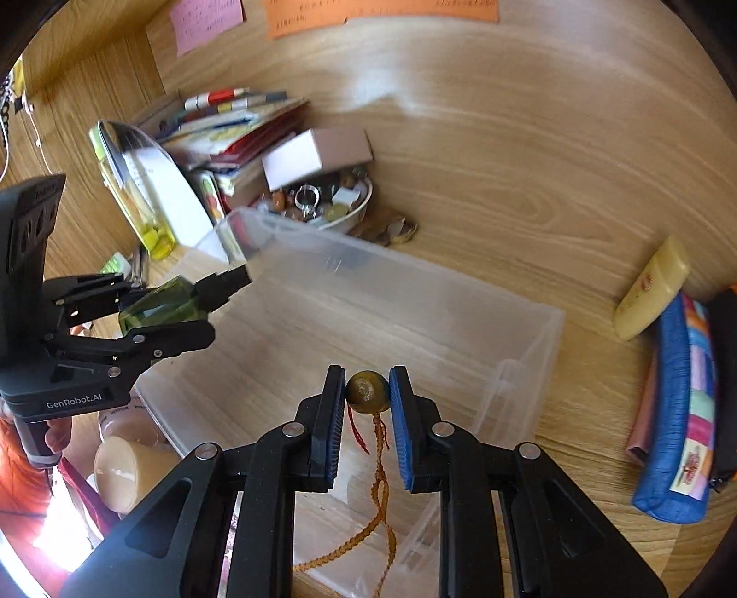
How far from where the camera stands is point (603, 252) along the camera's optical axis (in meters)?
0.184

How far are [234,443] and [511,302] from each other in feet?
0.679

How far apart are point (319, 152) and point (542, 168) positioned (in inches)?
6.88

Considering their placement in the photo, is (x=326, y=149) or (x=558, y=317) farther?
(x=326, y=149)

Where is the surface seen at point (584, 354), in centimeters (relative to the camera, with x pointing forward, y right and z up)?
(18.2, 18.3, -4.0)

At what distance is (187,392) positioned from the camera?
207 mm

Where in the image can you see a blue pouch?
[682, 414]

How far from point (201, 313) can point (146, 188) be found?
269mm

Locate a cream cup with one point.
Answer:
[125, 469]

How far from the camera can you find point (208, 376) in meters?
0.214

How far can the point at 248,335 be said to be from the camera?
0.235 meters

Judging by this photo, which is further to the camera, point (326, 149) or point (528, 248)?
point (528, 248)

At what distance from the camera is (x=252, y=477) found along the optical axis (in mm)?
56

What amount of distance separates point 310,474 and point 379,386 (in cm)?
5.3

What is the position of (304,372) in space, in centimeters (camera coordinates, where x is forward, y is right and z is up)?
(20.9, -4.5, -5.0)

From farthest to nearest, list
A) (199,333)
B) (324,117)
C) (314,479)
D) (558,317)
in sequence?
(324,117), (199,333), (558,317), (314,479)

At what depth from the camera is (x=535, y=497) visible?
4.8 cm

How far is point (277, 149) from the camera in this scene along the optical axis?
210 millimetres

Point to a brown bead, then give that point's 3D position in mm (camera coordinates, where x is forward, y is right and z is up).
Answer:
(367,392), at (110, 2, -34)

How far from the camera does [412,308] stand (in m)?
0.193
